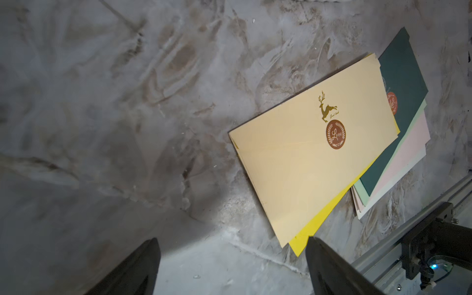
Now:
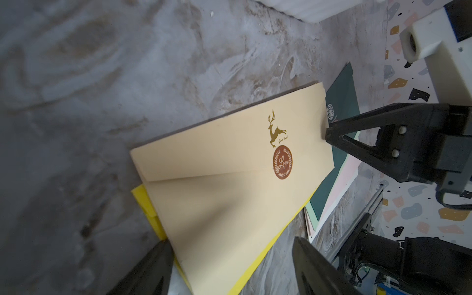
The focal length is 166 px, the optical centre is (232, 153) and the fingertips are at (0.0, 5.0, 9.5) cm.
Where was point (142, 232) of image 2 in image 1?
[215, 180]
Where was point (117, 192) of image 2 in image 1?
[199, 152]
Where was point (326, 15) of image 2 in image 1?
out of view
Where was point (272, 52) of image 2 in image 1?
[308, 38]
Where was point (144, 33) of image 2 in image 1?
[210, 47]
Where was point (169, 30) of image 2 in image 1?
[225, 41]
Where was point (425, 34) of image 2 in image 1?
out of view
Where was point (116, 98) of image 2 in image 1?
[197, 92]
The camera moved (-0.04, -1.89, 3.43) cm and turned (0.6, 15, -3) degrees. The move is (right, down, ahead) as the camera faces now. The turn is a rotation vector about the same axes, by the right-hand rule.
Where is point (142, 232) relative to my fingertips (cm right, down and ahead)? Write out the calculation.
Same point in image 1: (215, 180)
Lens distortion: small
Corrected for the turn = (215, 180) rotated by (-0.6, -15, 3) degrees = (167, 181)
Disparity in y = 181 - 232 = -51 px
Pixels from centre = 181 - 153 = 28 px
Depth = (focal length * move down - pixels from centre * move ahead) / disparity = (166 * (-1.89) - 28 * 3.43) / (-51) = (-313.74 - 96.04) / (-51) = -409.78 / (-51) = 8.0 cm
Right of the camera: about -4.4 cm
Down from the camera: about 3.6 cm
From the fingertips = (right, down, depth) - fingertips = (-4.4, 3.6, 8.0) - (0.0, 5.0, 9.5) = (-4.4, -1.4, -1.5) cm
Is that point where the fingertips would close? no
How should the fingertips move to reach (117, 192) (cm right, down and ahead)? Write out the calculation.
Same point in image 1: (199, 152)
Lens distortion: small
Corrected for the turn = (199, 152) rotated by (-0.6, -15, 3) degrees = (150, 151)
Disparity in y = 151 - 192 = -41 px
Pixels from centre = 151 - 153 = -2 px
Depth = (focal length * move down - pixels from centre * move ahead) / disparity = (166 * (-1.89) - (-2) * 3.43) / (-41) = (-313.74 - (-6.86)) / (-41) = -306.88 / (-41) = 7.5 cm
Right of the camera = (x - centre x) * depth / focal length = (117 - 232) * 7.5 / 166 = -5.2 cm
Down from the camera = (y - centre y) * depth / focal length = (192 - 153) * 7.5 / 166 = 1.8 cm
From the fingertips = (right, down, depth) - fingertips = (-5.2, 1.8, 7.5) - (0.0, 5.0, 9.5) = (-5.2, -3.2, -2.0) cm
Is that point where the fingertips would close? no
